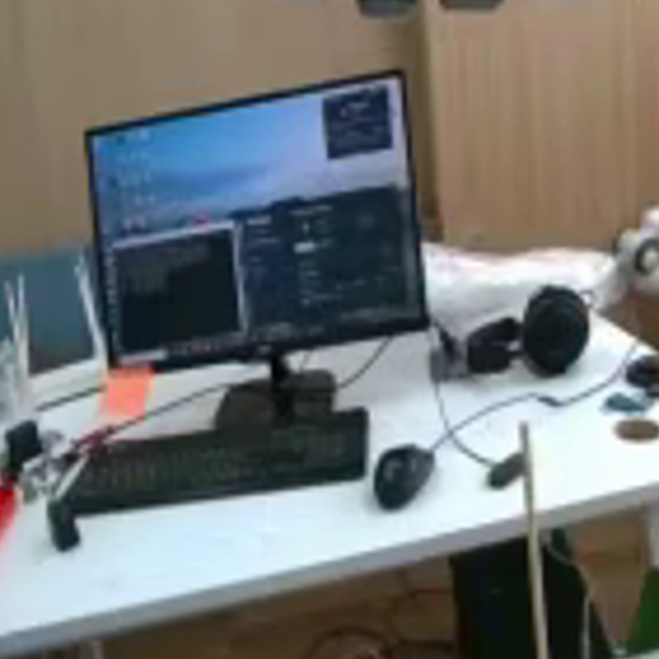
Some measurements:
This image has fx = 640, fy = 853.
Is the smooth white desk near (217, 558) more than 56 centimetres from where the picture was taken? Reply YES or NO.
YES
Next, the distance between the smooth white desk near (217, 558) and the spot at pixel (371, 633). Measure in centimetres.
The estimated distance from the spot at pixel (371, 633) to the smooth white desk near (217, 558) is 120.6 centimetres.
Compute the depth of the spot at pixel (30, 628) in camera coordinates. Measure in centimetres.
The spot at pixel (30, 628) has a depth from the camera of 73.0 centimetres.
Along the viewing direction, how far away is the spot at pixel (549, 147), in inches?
The distance between the lens and the spot at pixel (549, 147) is 100.9 inches.
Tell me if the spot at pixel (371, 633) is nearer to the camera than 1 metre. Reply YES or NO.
NO
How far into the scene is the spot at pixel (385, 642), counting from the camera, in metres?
The distance from the camera to the spot at pixel (385, 642) is 1.833 metres.
